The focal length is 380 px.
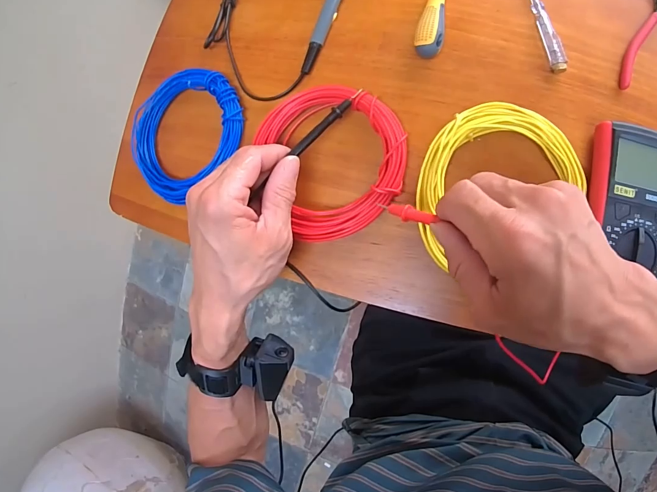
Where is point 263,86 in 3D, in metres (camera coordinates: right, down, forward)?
(-0.065, -0.150, 0.333)

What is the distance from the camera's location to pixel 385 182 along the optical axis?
28.6 centimetres

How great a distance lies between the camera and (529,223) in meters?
0.156

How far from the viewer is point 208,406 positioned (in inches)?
12.31

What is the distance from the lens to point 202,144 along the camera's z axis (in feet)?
1.196

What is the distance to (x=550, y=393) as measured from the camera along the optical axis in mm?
404

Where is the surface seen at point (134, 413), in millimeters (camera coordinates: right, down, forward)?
(-843, 727, 1341)

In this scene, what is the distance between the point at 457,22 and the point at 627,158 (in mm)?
189

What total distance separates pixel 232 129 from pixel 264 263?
5.64 inches

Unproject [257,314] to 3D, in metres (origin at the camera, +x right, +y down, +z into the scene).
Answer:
(-0.225, 0.217, 1.153)

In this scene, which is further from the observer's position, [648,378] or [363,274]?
[363,274]

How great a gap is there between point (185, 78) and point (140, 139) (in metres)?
0.085

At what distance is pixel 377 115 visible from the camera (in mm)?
285

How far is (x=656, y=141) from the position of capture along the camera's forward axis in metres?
0.201

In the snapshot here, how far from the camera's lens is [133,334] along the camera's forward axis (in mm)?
1321

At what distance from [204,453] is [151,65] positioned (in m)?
0.432

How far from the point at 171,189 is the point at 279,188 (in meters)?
0.143

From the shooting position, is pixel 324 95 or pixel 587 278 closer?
pixel 587 278

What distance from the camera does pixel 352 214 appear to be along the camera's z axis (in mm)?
298

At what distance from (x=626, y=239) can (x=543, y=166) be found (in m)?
0.093
